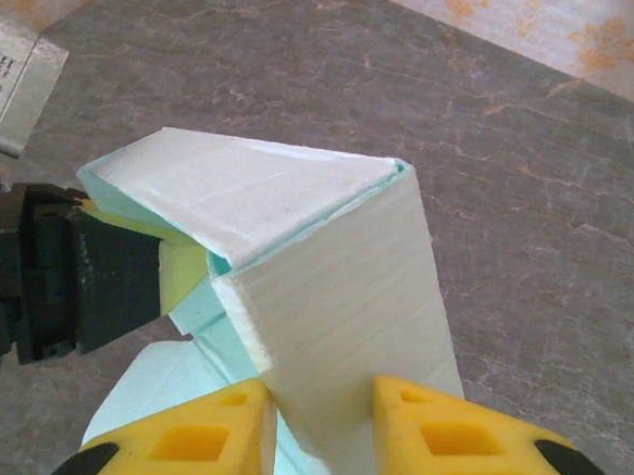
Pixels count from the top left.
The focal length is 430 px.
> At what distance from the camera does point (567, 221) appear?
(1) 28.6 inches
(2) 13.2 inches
2
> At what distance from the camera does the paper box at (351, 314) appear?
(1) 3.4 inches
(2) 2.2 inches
1
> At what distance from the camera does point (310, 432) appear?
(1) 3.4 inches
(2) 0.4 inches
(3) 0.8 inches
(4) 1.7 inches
1
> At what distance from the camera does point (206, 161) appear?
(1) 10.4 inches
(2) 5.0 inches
2
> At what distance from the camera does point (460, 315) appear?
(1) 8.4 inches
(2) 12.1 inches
2
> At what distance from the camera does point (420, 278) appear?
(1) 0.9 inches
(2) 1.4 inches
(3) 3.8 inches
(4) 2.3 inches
3
